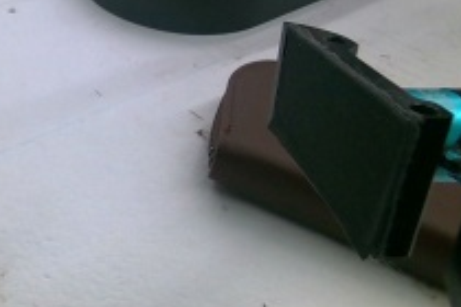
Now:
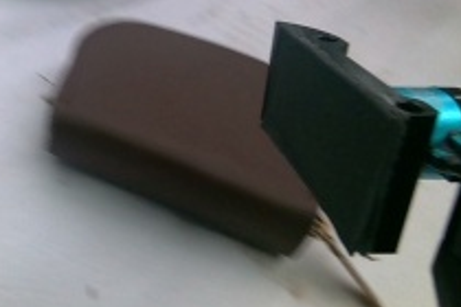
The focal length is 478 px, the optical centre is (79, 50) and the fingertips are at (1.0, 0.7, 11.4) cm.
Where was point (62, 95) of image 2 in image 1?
[213, 128]
